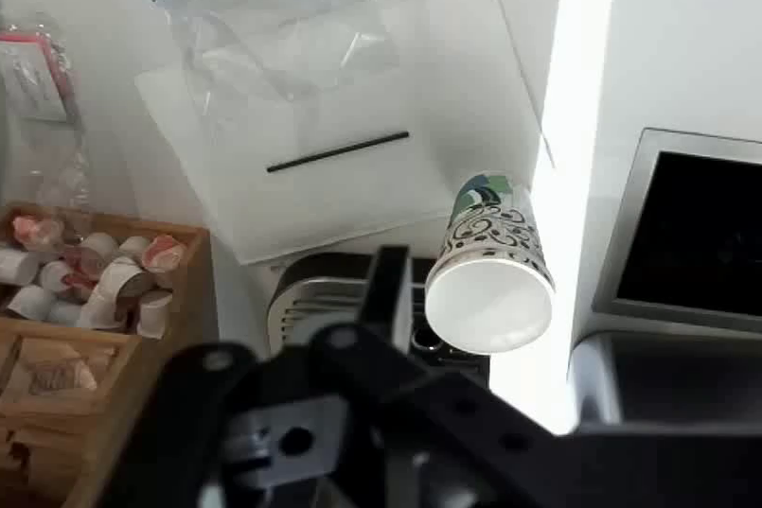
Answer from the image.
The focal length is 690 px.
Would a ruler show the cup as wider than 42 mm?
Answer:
yes
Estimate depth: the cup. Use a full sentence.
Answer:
The cup lies at roughly 442 mm from the camera.
